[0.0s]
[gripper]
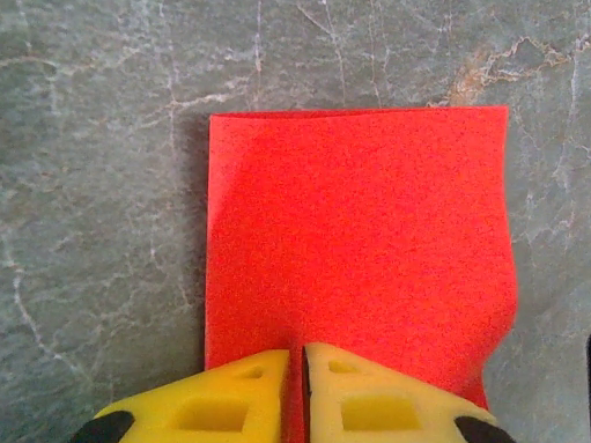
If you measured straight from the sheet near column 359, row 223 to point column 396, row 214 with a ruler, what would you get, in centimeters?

1cm.

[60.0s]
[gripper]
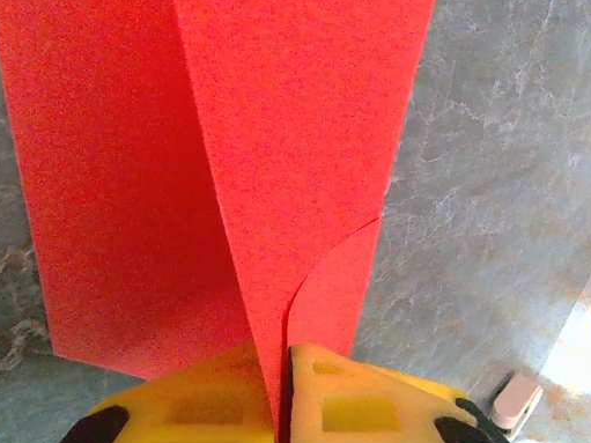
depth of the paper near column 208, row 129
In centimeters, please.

8cm.

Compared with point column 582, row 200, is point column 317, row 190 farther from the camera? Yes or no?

No.

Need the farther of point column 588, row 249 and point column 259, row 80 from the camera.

Point column 588, row 249.

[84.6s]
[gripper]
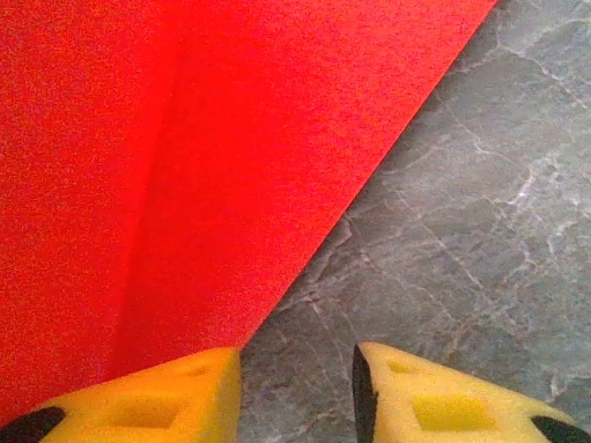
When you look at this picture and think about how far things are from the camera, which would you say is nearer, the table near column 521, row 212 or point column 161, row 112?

The table near column 521, row 212.

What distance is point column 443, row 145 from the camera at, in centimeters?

11cm.

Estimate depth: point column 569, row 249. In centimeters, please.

10cm.

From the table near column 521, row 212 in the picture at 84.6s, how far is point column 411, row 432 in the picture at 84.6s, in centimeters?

7cm.

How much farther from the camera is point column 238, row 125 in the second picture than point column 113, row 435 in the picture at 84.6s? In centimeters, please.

2cm.

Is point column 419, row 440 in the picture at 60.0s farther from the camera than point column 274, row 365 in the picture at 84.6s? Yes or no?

No.

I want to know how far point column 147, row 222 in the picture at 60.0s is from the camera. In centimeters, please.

8cm.

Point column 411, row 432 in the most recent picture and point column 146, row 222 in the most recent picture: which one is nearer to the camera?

Point column 411, row 432 in the most recent picture.

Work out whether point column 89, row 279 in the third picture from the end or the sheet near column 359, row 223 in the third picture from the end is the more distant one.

The sheet near column 359, row 223 in the third picture from the end.

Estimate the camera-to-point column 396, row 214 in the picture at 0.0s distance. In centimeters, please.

10cm.

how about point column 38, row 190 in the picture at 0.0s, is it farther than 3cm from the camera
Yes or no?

Yes.

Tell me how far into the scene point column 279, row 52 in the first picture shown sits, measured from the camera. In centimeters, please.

8cm.

